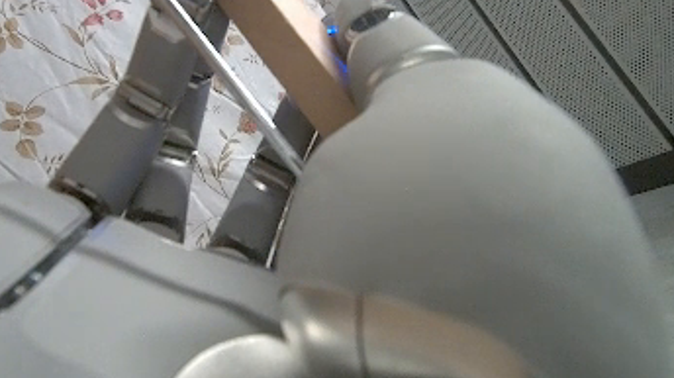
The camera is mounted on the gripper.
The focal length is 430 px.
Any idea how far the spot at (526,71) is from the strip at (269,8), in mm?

Roughly 1488mm

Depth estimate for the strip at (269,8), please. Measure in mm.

Roughly 114mm

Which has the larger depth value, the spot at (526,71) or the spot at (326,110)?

The spot at (526,71)

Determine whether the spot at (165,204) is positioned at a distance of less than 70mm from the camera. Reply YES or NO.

NO

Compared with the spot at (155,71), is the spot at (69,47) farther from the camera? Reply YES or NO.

YES

